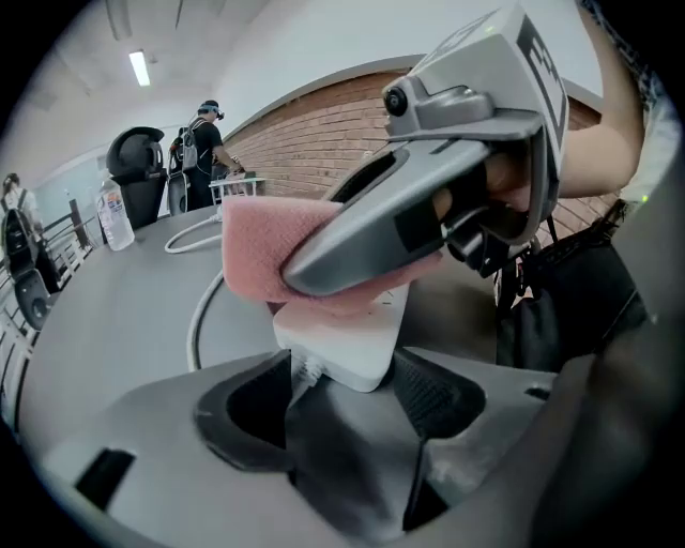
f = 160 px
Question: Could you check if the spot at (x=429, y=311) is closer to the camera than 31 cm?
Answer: yes

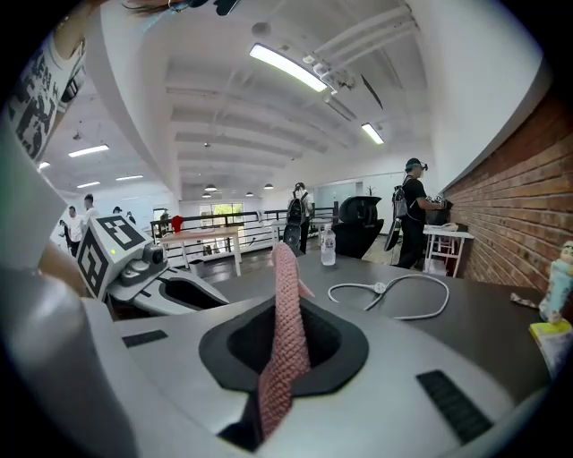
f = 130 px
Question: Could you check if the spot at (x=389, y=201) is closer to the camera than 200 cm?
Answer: no

